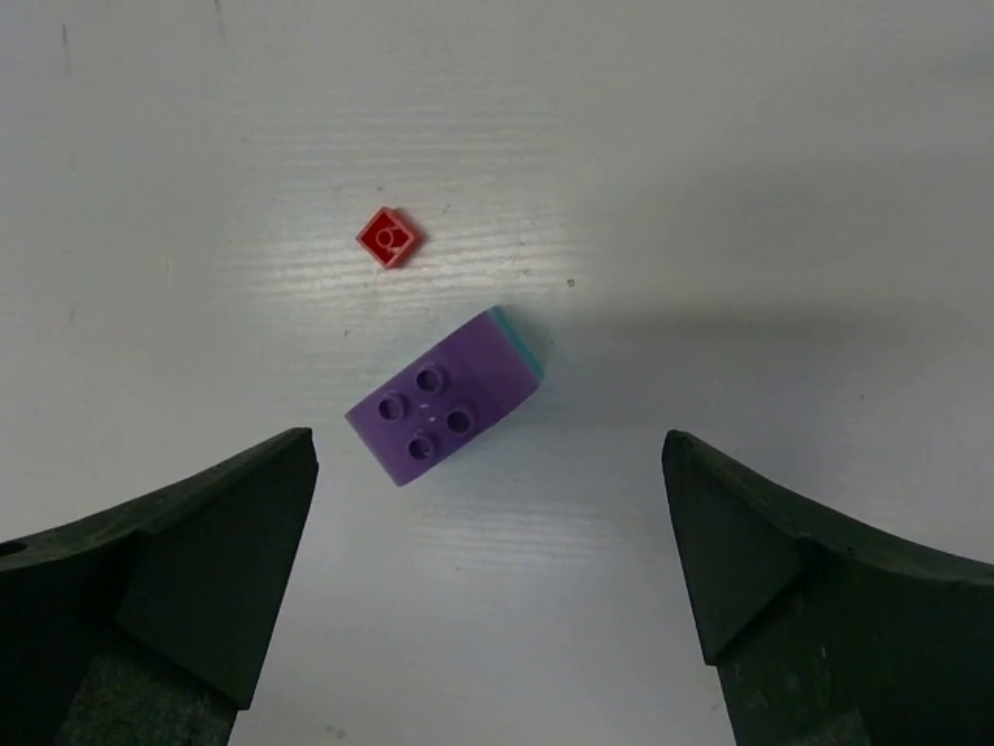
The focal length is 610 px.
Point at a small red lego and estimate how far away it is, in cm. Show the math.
Location: (389, 237)
Edges: (372, 219), (408, 256)
Size in pixels = √((408 − 372)² + (256 − 219)²) = 52 px
Physical size ≈ 1.8 cm
Depth = focal length × physical size / size in pixels = 610 × 1.8 / 52 = 21.1 cm
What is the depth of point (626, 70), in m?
0.205
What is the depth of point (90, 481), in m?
0.261
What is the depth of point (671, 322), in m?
0.218
